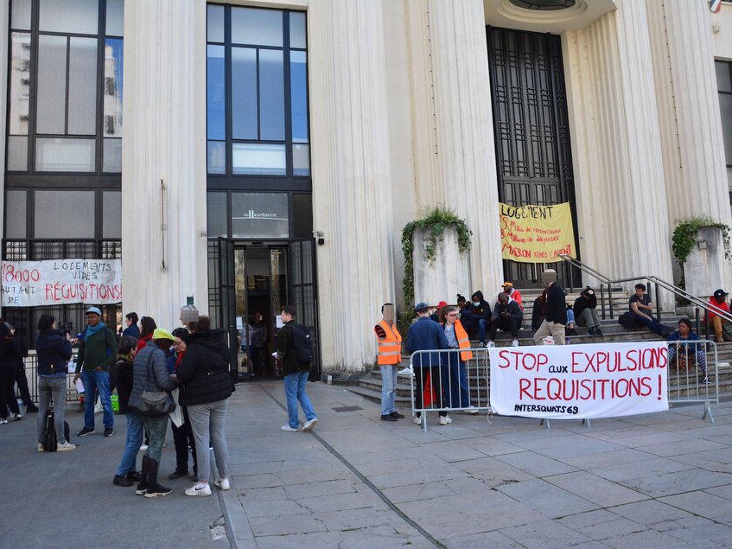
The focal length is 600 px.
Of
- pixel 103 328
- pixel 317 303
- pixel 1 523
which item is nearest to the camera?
pixel 1 523

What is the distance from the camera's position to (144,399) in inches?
237

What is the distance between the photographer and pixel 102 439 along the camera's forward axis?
8916 mm

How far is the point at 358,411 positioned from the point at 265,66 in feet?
33.8

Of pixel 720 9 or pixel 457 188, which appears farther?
pixel 720 9

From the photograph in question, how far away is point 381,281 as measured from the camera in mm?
14700

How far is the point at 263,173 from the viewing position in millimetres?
16011

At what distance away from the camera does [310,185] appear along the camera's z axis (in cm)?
1621

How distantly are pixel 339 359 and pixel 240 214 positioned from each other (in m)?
4.57

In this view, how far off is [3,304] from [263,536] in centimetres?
1214

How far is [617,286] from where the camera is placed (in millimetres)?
17381

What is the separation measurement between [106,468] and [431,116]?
12288 mm

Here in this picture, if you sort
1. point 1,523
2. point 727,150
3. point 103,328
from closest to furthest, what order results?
1. point 1,523
2. point 103,328
3. point 727,150

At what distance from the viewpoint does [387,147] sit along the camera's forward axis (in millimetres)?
15236

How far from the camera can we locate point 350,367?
572 inches

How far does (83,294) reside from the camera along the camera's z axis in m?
14.4

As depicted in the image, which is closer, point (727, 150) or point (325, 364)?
point (325, 364)

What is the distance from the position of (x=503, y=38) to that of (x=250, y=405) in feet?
46.2

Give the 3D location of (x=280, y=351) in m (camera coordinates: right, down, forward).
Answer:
(-1.24, 1.11, 8.72)

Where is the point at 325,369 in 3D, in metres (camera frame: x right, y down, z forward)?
(-1.03, 2.42, 15.30)

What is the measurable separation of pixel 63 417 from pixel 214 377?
3337 mm

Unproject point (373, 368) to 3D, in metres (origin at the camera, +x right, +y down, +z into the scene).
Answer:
(0.19, 2.25, 14.38)
